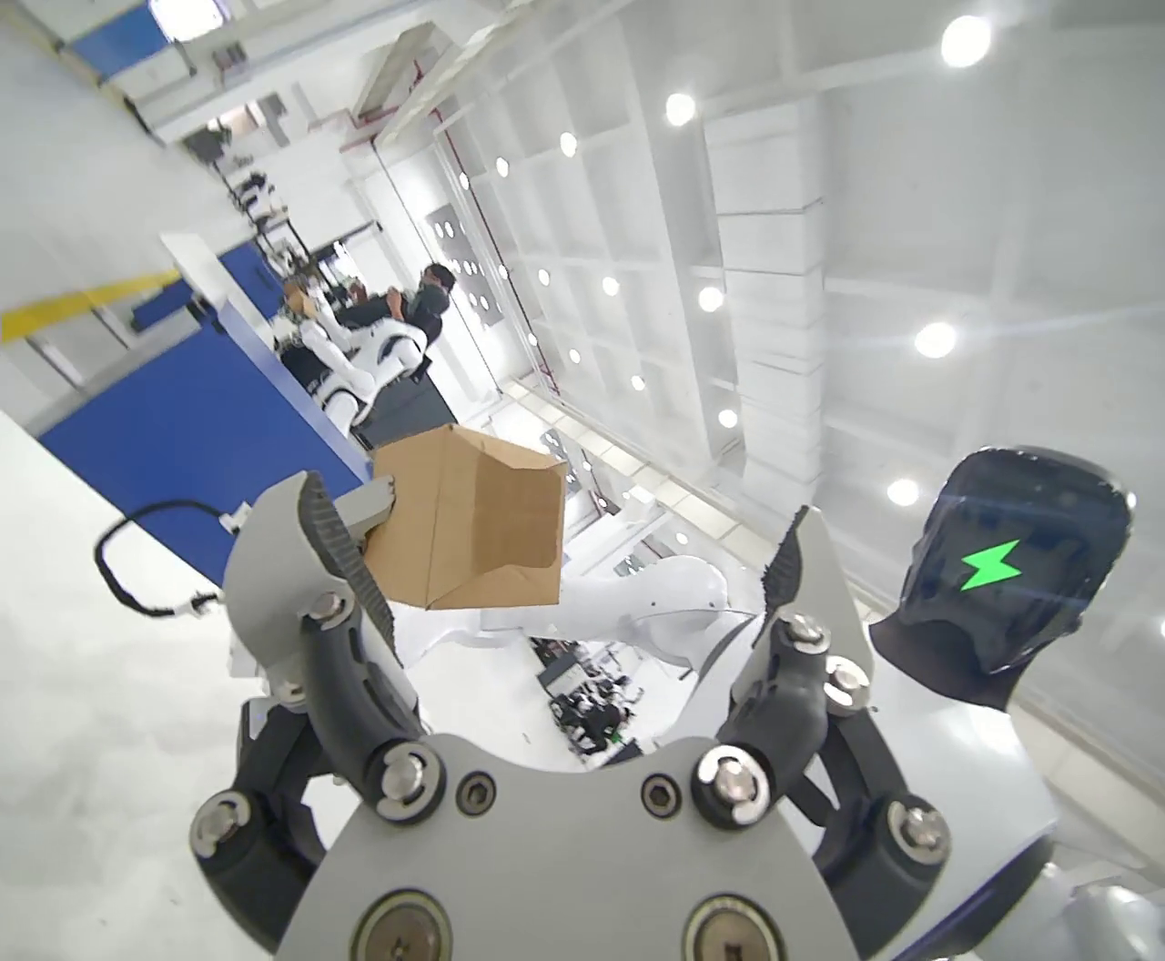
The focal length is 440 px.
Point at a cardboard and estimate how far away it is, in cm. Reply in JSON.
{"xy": [471, 531], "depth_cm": 18.9}
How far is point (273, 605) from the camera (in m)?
0.081
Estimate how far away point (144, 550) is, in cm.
46.4
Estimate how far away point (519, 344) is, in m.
7.312
